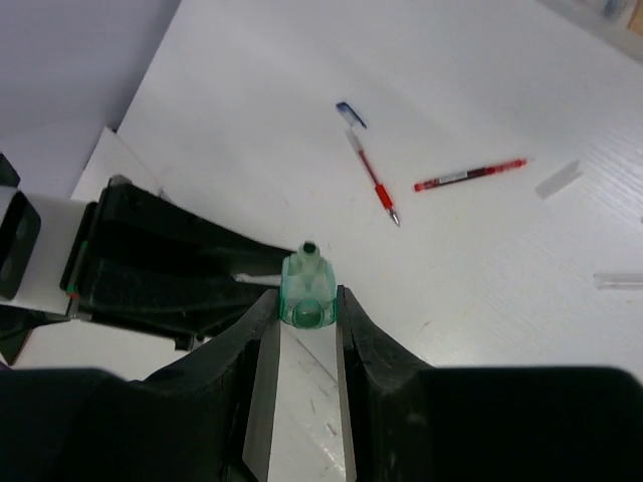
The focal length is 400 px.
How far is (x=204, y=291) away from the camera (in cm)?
21.2

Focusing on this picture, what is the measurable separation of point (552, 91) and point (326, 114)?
0.25 m

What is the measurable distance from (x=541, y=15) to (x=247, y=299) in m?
0.41

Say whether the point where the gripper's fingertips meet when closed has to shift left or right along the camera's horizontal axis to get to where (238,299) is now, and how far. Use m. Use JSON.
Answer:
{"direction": "left", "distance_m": 0.041}

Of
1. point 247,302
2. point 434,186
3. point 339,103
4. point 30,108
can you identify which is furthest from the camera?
point 30,108

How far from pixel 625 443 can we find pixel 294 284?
0.12 metres

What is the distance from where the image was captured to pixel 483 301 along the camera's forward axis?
1.388 ft

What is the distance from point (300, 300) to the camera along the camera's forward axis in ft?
0.47

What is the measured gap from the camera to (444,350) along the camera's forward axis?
0.44 metres

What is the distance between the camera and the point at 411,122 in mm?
453

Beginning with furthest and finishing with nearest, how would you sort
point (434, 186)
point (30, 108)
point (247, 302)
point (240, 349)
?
point (30, 108)
point (434, 186)
point (247, 302)
point (240, 349)

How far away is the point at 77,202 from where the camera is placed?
19.8 cm

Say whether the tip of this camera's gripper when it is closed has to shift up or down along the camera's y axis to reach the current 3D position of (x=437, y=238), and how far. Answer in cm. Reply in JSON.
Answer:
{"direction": "up", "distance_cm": 2.5}

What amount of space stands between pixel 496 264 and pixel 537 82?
188 millimetres

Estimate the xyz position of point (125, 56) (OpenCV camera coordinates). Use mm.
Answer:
(-321, -303, 636)

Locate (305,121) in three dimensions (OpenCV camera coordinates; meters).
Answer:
(-0.023, -0.159, 0.514)

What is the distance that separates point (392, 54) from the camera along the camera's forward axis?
1.512 feet

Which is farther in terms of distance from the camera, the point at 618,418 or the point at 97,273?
the point at 97,273

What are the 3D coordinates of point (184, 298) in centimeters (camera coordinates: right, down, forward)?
(-7.2, 2.8, 20.5)

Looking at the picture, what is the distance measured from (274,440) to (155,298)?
42.6 cm

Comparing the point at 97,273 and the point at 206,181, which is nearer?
the point at 97,273

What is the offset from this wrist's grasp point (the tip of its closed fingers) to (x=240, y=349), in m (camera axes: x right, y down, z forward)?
(-0.013, 0.004, -0.062)

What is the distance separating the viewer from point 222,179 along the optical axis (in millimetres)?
578

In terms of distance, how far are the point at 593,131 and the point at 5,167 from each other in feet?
1.48

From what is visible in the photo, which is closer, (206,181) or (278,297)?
(278,297)

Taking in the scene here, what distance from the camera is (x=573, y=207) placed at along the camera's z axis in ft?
1.26

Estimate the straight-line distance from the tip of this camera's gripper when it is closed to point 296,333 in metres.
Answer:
0.39
